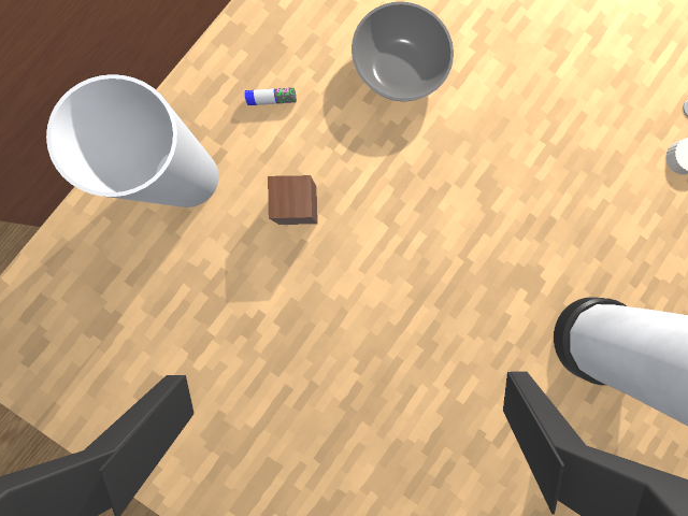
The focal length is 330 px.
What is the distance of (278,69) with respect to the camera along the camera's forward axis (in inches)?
14.53

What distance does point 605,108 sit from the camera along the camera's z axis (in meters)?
0.343

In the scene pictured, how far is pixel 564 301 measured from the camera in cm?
33.5

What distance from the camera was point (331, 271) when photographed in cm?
35.3

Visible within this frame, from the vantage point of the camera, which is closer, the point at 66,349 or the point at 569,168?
the point at 569,168

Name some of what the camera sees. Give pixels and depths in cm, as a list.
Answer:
- cup [128, 144]: 32.8 cm
- bowl [402, 51]: 35.7 cm
- cap [687, 156]: 32.3 cm
- block [292, 200]: 31.9 cm
- battery [270, 96]: 35.4 cm

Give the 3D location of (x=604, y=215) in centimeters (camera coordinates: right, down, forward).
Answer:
(29.2, -4.7, 33.7)

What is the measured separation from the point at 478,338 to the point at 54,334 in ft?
1.410

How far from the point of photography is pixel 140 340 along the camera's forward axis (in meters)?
0.362

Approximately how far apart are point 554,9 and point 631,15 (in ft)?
0.305

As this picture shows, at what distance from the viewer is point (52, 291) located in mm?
371

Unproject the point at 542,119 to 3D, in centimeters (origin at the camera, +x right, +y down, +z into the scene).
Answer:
(22.4, -15.4, 34.7)

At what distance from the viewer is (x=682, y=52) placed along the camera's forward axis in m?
0.341

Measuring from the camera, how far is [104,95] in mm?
282

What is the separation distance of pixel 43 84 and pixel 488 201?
2.415 feet

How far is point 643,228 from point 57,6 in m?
0.866
